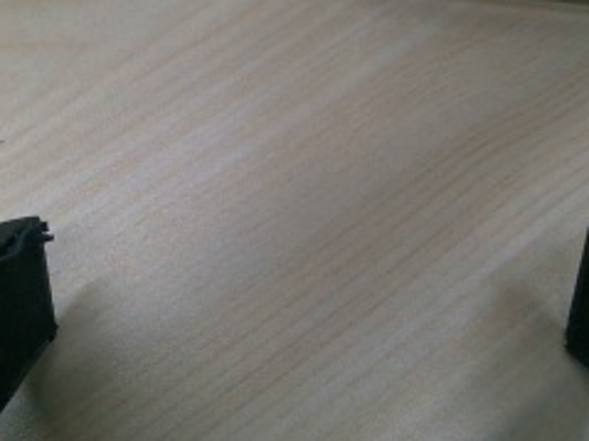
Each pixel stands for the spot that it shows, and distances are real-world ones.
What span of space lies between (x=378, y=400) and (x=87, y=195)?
6.9 centimetres

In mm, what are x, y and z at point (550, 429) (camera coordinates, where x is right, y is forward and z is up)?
(44, 94, -36)

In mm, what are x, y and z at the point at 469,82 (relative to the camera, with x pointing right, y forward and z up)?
(40, 125, 32)

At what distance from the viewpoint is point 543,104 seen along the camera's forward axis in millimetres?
123

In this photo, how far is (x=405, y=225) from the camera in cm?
10.9

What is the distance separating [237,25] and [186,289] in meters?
0.067

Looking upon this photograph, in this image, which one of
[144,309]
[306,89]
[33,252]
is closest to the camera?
[33,252]

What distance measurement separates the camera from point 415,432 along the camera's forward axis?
0.093 metres

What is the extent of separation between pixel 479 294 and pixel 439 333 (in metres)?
0.011

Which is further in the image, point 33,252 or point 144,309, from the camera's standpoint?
point 144,309

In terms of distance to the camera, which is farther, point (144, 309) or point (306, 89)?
point (306, 89)

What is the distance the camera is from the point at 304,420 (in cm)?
9.3

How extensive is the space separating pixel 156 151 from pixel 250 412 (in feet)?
0.186

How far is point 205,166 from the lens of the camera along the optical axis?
11.2 centimetres

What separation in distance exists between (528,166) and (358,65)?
0.143 ft

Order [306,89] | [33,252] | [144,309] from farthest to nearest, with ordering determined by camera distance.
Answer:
[306,89] > [144,309] > [33,252]

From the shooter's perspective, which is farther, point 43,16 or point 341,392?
point 43,16

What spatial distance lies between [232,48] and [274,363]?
7.4cm

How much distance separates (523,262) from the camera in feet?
0.351

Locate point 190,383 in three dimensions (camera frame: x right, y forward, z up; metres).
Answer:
(-0.018, 0.094, -0.029)

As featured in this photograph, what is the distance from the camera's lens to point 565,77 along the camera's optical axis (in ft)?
0.415

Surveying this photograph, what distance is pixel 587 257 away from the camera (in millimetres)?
84

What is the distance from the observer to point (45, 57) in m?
0.122
